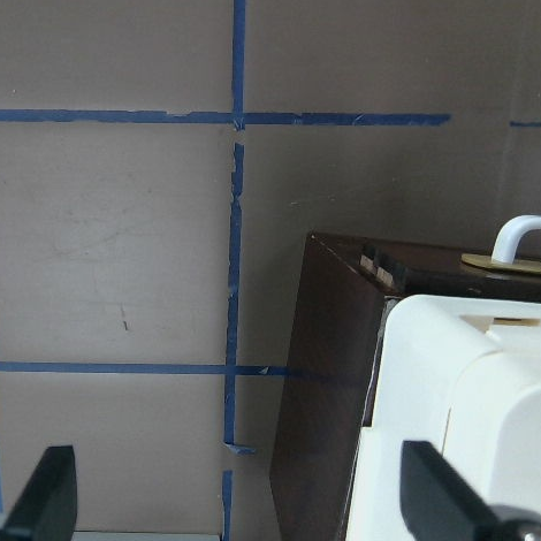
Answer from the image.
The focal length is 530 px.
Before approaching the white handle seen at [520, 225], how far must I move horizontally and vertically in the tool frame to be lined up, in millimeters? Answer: right: 195 mm; up: 63 mm
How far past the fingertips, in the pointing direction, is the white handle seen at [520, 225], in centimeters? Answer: 18.9 cm
